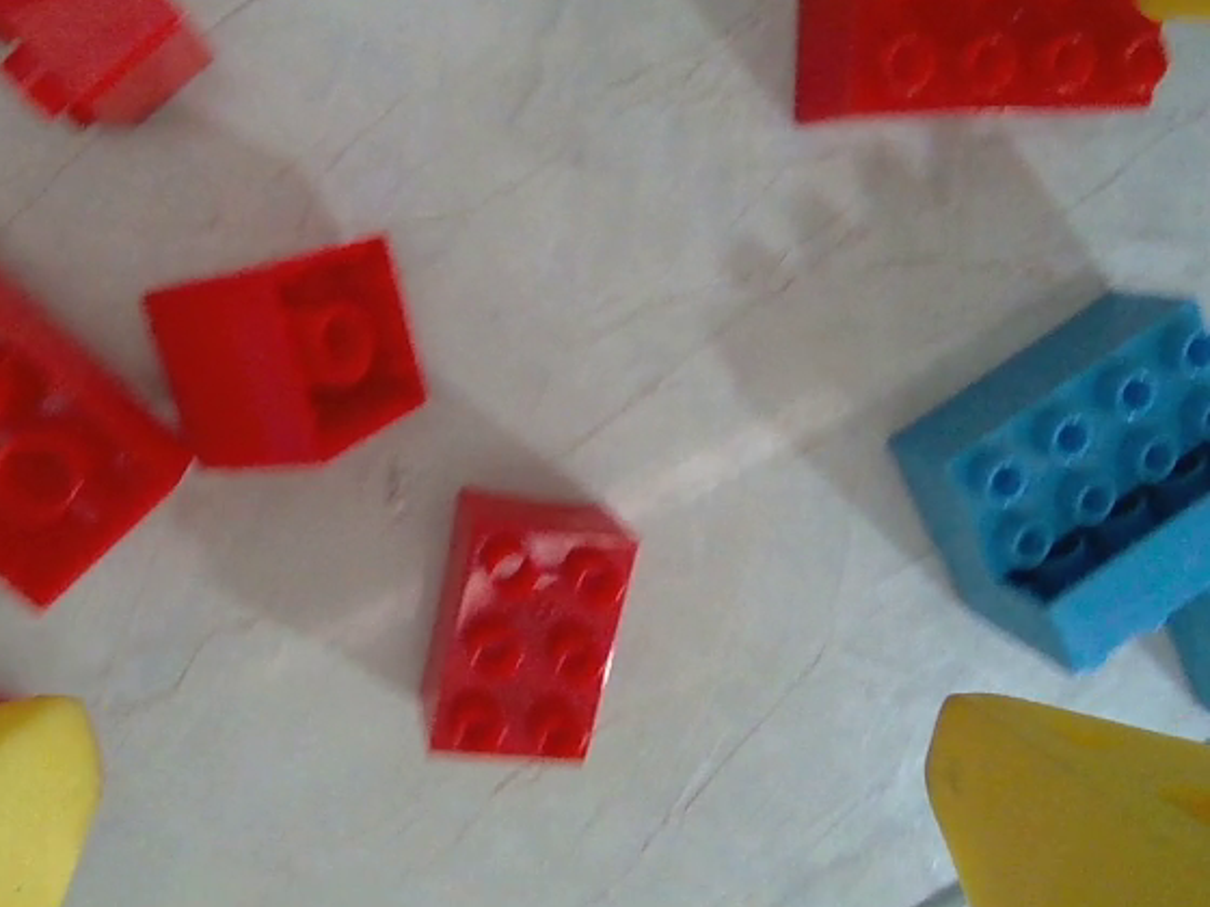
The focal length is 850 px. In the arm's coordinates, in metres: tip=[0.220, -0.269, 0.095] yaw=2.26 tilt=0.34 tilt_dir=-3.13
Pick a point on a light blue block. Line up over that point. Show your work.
Light blue block: pixel (1081, 471)
Where the gripper would land: (422, 525)
Gap right in the picture ≈ 0.133 m
Gap up in the picture ≈ 0.009 m
Picture right, in the arm's axes = (cos(yaw), sin(yaw)) = (cos(2.26), sin(2.26)) = (-0.636, 0.772)
Picture up, in the arm's axes = (-sin(yaw), cos(yaw)) = (-0.772, -0.636)
Move = gap right × picture right + gap up × picture up = 0.133 × (-0.636, 0.772) + 0.009 × (-0.772, -0.636) = (-0.092, 0.097) m
Target = tip + move = (0.220, -0.269) + (-0.092, 0.097) = (0.128, -0.172) m
Length of the move = √((-0.092)² + 0.097²) = 0.134 m
Lined up before the move (within 0.02 m)? 0.134 ≥ 0.02, so no
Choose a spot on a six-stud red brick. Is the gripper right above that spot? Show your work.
Six-stud red brick: pixel (530, 623)
Where the gripper would land: (422, 525)
Gap right in the picture ≈ 0.017 m
Gap up in the picture ≈ -0.014 m
Picture right, in the arm's axes = (cos(yaw), sin(yaw)) = (cos(2.26), sin(2.26)) = (-0.636, 0.772)
Picture up, in the arm's axes = (-sin(yaw), cos(yaw)) = (-0.772, -0.636)
Move = gap right × picture right + gap up × picture up = 0.017 × (-0.636, 0.772) + (-0.014) × (-0.772, -0.636) = (0.000, 0.022) m
Target = tip + move = (0.220, -0.269) + (0.000, 0.022) = (0.220, -0.247) m
Length of the move = √(0.000² + 0.022²) = 0.022 m
Lined up (within 0.02 m)? 0.022 ≥ 0.02, so no
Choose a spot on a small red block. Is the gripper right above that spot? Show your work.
Small red block: pixel (286, 348)
Where the gripper would land: (422, 525)
Gap right in the picture ≈ -0.024 m
Gap up in the picture ≈ 0.039 m
Picture right, in the arm's axes = (cos(yaw), sin(yaw)) = (cos(2.26), sin(2.26)) = (-0.636, 0.772)
Picture up, in the arm's axes = (-sin(yaw), cos(yaw)) = (-0.772, -0.636)
Move = gap right × picture right + gap up × picture up = -0.024 × (-0.636, 0.772) + 0.039 × (-0.772, -0.636) = (-0.015, -0.043) m
Target = tip + move = (0.220, -0.269) + (-0.015, -0.043) = (0.205, -0.312) m
Length of the move = √((-0.015)² + (-0.043)²) = 0.046 m
Lined up (within 0.02 m)? 0.046 ≥ 0.02, so no
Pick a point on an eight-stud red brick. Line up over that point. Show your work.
Eight-stud red brick: pixel (973, 18)
Where the gripper would land: (422, 525)
Gap right in the picture ≈ 0.093 m
Gap up in the picture ≈ 0.093 m
Picture right, in the arm's axes = (cos(yaw), sin(yaw)) = (cos(2.26), sin(2.26)) = (-0.636, 0.772)
Picture up, in the arm's axes = (-sin(yaw), cos(yaw)) = (-0.772, -0.636)
Move = gap right × picture right + gap up × picture up = 0.093 × (-0.636, 0.772) + 0.093 × (-0.772, -0.636) = (-0.131, 0.013) m
Target = tip + move = (0.220, -0.269) + (-0.131, 0.013) = (0.089, -0.256) m
Length of the move = √((-0.131)² + 0.013²) = 0.132 m
Lined up before the move (within 0.02 m)? 0.132 ≥ 0.02, so no
